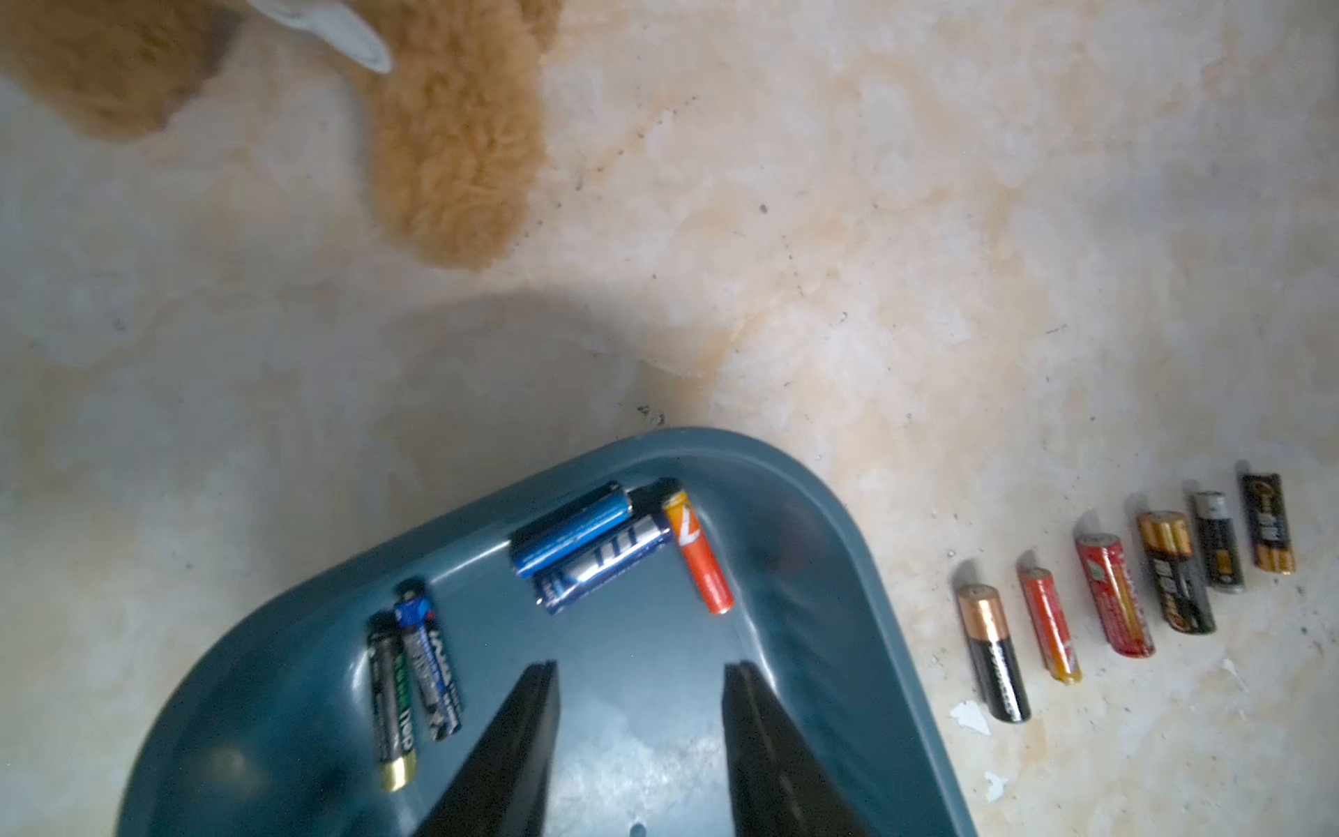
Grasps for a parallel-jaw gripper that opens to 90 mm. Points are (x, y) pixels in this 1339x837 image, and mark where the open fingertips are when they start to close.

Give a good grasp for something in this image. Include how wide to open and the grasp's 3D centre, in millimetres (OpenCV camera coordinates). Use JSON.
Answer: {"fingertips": [[950, 670], [1019, 636]], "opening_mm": 35, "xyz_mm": [135, 89, 190]}

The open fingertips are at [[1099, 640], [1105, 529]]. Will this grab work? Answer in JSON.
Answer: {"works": false, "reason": "slips"}

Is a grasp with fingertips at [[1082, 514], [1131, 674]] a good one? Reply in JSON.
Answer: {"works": true}

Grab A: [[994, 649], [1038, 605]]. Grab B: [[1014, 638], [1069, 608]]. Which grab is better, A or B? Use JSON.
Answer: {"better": "B", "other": "finger_hits_object"}

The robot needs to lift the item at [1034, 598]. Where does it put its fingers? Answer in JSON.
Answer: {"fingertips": [[1013, 641], [1071, 610]]}

